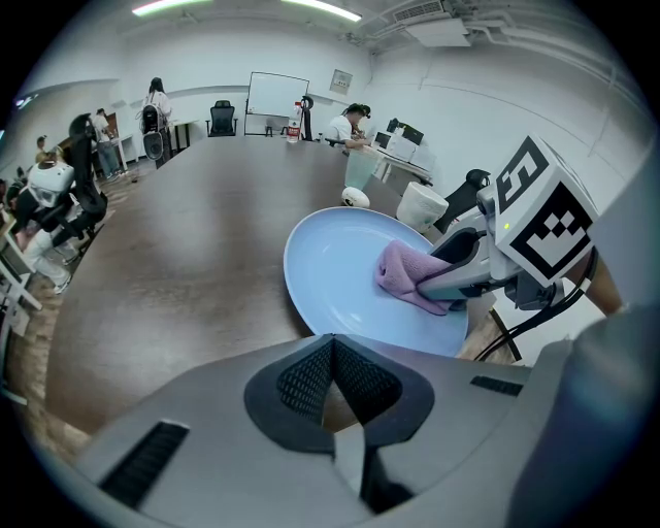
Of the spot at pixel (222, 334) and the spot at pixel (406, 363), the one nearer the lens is the spot at pixel (406, 363).
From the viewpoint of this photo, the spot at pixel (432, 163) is 1.899 metres away.
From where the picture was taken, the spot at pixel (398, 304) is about 0.184 metres away.
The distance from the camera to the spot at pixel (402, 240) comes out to 0.270 metres.
